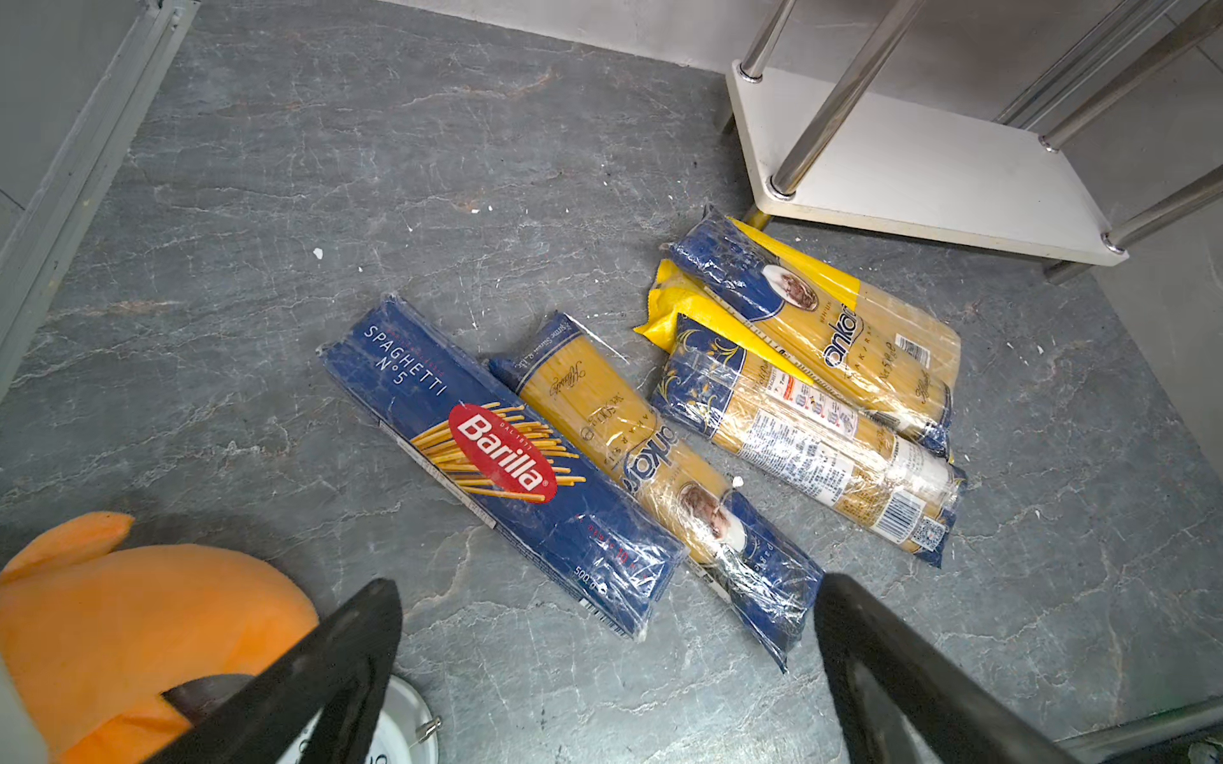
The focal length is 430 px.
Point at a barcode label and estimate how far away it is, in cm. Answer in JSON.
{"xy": [902, 513], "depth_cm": 34.3}
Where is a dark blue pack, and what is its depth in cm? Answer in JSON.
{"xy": [465, 428], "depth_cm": 27.2}
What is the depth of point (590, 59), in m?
0.524
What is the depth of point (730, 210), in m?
0.475
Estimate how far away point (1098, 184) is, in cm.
64.3
